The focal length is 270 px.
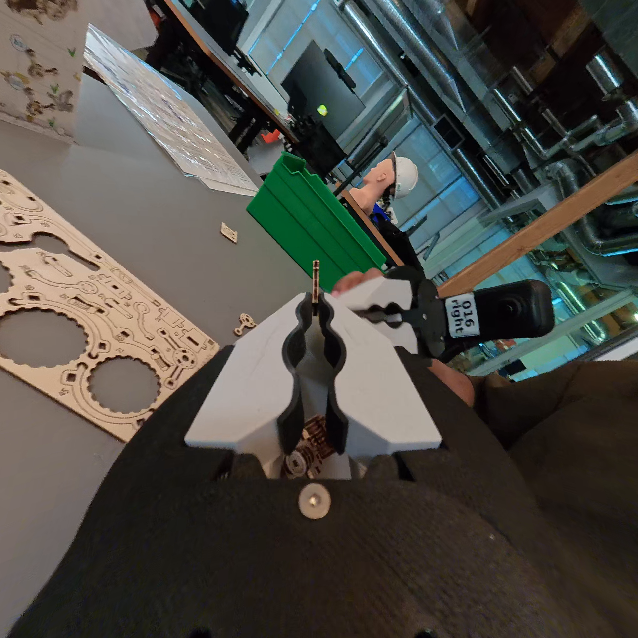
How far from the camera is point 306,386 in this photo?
26.6 cm

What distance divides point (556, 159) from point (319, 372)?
4.708 m

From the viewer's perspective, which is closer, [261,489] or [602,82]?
[261,489]

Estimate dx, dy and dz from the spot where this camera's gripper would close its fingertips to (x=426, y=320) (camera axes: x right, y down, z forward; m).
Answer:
(0.096, 0.016, 0.085)

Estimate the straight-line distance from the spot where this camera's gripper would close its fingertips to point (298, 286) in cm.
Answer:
25.5

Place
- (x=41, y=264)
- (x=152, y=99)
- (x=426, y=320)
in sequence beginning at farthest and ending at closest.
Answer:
(x=152, y=99) → (x=426, y=320) → (x=41, y=264)

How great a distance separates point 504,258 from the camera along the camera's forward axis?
7.959ft

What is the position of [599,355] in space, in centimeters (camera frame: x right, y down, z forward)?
(66.9, 8.6, 63.8)

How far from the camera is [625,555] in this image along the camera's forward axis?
0.174 m

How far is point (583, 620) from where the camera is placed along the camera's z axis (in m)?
0.041

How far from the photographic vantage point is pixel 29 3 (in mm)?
167

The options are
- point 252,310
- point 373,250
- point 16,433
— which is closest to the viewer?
point 16,433

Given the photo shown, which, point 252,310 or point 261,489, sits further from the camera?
point 252,310

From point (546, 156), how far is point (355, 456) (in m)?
4.703

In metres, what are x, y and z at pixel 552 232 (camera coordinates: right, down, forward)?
(1.983, -0.734, 2.277)

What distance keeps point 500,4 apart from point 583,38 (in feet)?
4.032

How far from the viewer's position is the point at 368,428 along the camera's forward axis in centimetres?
6.8

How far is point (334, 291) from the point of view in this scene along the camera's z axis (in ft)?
0.913

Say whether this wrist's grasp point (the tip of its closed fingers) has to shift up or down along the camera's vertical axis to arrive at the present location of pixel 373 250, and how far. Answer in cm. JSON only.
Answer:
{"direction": "up", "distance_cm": 14.4}

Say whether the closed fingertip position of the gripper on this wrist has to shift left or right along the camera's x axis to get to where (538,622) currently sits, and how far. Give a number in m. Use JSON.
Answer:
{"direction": "right", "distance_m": 0.031}

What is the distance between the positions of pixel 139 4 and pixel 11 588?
280.6cm

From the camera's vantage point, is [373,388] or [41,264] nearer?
[373,388]

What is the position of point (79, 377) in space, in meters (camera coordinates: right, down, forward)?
(-0.114, 0.028, 0.127)

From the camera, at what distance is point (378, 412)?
72 mm

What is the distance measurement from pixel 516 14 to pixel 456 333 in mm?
4804

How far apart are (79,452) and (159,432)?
84mm

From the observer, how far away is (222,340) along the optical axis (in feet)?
0.709
